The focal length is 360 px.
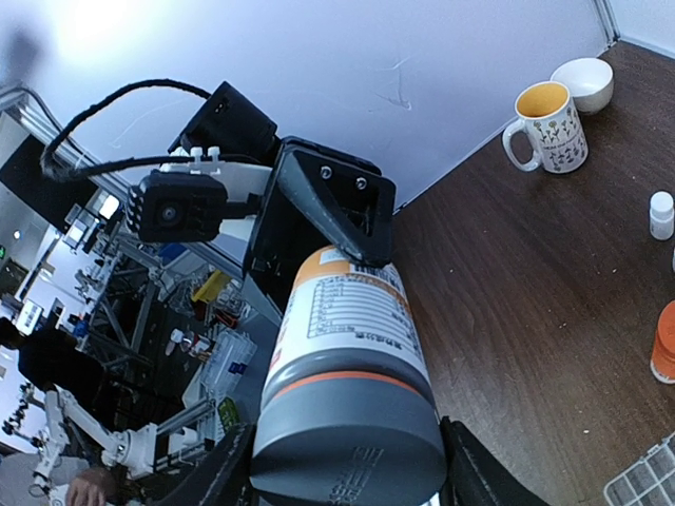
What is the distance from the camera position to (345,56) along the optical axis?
0.56 meters

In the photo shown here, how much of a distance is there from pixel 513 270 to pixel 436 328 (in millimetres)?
137

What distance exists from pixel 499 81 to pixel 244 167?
0.62 metres

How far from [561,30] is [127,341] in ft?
13.31

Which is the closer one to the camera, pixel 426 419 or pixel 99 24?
pixel 426 419

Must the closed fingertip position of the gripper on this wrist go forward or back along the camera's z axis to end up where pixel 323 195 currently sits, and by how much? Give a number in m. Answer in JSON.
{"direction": "forward", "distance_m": 0.073}

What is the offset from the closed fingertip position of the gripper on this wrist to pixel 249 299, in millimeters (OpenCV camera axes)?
(-56, -25, 113)

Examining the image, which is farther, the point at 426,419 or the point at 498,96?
the point at 498,96

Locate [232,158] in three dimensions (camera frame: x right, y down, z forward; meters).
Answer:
(-0.080, -0.067, 0.246)

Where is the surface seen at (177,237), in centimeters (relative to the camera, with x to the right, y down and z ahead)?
(-8.9, -0.7, 18.0)

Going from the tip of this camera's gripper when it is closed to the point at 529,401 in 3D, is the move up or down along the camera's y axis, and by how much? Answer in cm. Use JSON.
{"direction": "down", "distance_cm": 11.9}

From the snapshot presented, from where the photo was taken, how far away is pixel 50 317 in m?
2.50

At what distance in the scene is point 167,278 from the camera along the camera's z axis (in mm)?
1283

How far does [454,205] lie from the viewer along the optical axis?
0.60 m

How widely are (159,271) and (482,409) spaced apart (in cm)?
124.7

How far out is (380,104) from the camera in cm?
62.1

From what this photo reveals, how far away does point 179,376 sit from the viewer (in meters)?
2.65

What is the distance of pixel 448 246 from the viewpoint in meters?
0.56

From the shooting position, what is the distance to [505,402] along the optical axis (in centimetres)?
36.7

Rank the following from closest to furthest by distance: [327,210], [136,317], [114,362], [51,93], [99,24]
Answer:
1. [327,210]
2. [99,24]
3. [51,93]
4. [114,362]
5. [136,317]

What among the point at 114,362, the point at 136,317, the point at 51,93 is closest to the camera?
the point at 51,93

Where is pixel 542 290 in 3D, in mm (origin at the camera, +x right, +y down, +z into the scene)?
(258, 52, 412)

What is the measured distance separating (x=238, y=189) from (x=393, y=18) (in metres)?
0.50

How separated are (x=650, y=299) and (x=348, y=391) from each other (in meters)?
0.42

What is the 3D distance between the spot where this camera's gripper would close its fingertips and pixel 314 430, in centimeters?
3.0

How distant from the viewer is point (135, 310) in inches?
143.95
